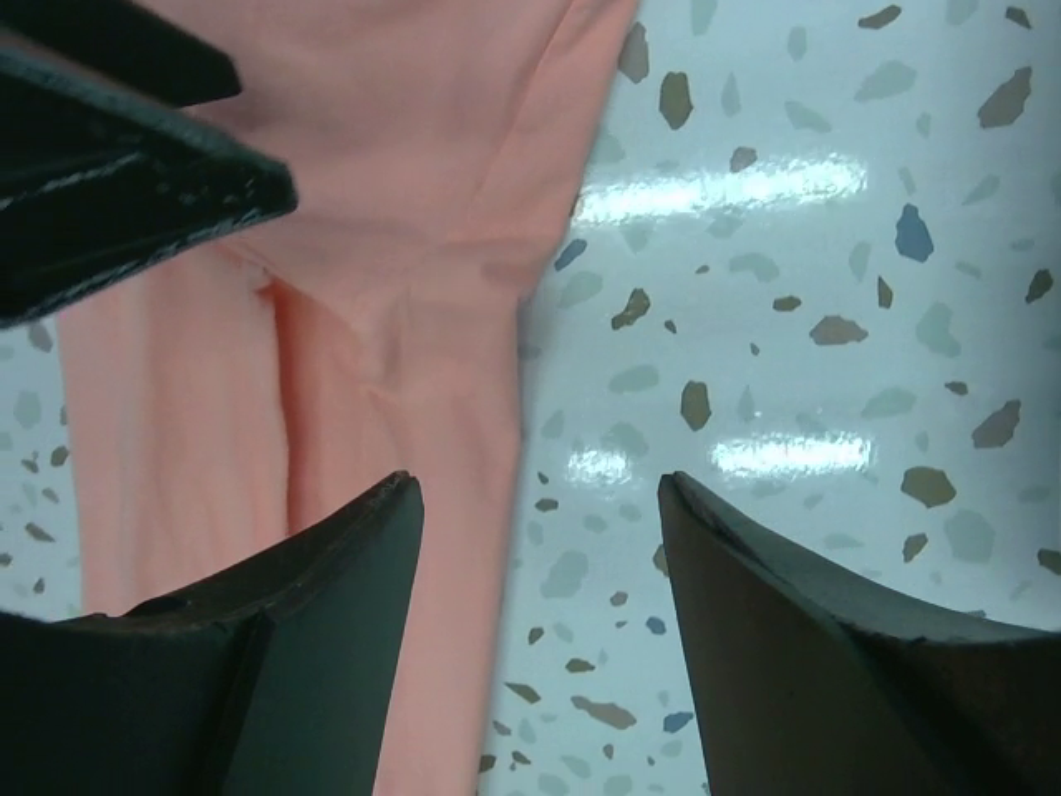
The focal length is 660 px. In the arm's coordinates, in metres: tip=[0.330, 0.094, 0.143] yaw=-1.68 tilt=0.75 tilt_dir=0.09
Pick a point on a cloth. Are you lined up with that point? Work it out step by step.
Cloth: at (325, 349)
Going straight down, the gripper lands at: (599, 406)
Gap right in the picture ≈ -0.122 m
Gap up in the picture ≈ 0.024 m
Picture right, in the arm's axes = (cos(yaw), sin(yaw)) = (cos(-1.68), sin(-1.68)) = (-0.109, -0.994)
Picture up, in the arm's axes = (-sin(yaw), cos(yaw)) = (0.994, -0.109)
Move = gap right × picture right + gap up × picture up = -0.122 × (-0.109, -0.994) + 0.024 × (0.994, -0.109) = (0.037, 0.119) m
Goal = tip + move = (0.330, 0.094) + (0.037, 0.119) = (0.367, 0.213) m
Distance to move = √(0.037² + 0.119²) = 0.125 m
Lined up (within 0.02 m)? 0.125 ≥ 0.02, so no
